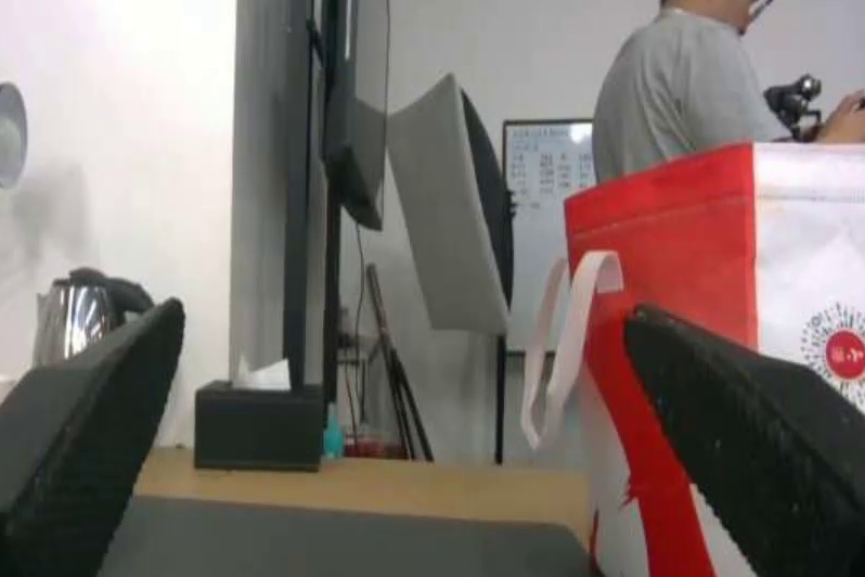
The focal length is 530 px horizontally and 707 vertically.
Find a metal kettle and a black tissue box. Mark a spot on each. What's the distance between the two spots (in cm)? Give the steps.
Metal kettle: at (88, 304), depth ≈ 85.8 cm
Black tissue box: at (247, 428), depth ≈ 84.8 cm
Difference across the image ≈ 30.2 cm
Depth difference = 85.8 - 84.8 = 1.0 cm
Total distance = sqrt(difference across the image^2 + depth difference^2) = sqrt(30.2^2 + 1.0^2) = 30.2 cm
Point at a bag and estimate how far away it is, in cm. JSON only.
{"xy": [749, 241], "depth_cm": 31.7}
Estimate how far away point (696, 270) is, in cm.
33.9
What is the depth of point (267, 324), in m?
1.169
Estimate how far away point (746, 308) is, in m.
0.317
